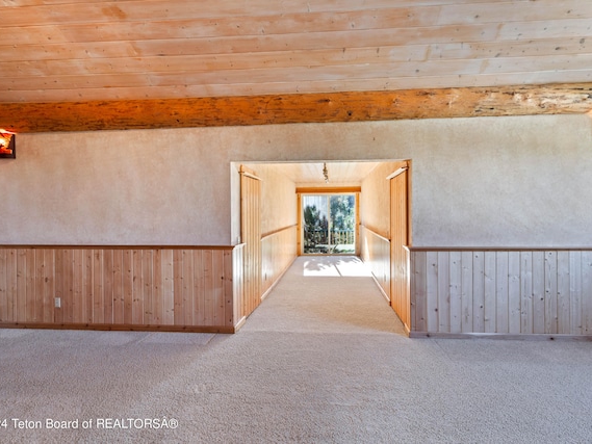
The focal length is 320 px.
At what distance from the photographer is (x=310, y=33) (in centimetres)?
260

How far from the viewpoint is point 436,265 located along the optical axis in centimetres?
335

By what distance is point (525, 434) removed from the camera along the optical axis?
186cm

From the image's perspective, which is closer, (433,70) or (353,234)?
(433,70)

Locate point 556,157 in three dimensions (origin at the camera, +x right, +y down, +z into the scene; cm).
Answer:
(270, -67, 324)

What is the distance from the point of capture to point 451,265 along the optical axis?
333 cm

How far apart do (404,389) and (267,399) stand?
1005 mm

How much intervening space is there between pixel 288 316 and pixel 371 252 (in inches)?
135

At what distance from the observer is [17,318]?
3.83 meters

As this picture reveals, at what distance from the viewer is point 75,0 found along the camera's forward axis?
2.39 meters

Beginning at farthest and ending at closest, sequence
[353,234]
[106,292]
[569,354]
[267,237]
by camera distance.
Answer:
[353,234] > [267,237] > [106,292] > [569,354]

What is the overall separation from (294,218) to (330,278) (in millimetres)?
3473

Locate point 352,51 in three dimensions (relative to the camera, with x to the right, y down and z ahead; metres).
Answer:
(0.49, -1.49, 2.78)

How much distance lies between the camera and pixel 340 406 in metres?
2.16

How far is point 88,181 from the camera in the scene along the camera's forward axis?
3767mm

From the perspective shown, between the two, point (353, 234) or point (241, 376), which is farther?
point (353, 234)

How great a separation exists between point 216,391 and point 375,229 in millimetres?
4990

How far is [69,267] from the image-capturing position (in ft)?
12.4

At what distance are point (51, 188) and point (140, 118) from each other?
1.43m

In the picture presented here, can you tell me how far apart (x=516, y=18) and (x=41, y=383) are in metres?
4.63

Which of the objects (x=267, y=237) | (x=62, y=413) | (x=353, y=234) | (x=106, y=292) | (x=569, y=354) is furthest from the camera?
(x=353, y=234)

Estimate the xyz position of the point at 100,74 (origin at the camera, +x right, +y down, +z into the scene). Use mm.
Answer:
(-1904, -1440, 3146)

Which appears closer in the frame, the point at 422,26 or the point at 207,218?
the point at 422,26
